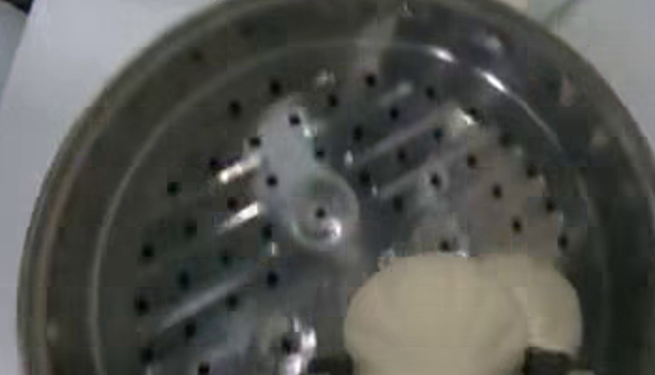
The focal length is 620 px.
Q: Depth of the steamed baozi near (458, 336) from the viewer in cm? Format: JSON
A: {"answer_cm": 21.0}
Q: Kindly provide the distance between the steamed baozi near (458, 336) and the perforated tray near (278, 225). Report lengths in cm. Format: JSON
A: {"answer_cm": 15.3}
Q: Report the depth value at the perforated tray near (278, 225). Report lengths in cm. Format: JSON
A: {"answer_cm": 34.2}
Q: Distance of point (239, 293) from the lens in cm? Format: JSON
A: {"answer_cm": 33.7}
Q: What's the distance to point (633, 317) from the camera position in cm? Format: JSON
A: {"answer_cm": 29.4}
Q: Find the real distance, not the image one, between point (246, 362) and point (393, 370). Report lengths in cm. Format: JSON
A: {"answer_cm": 14.4}
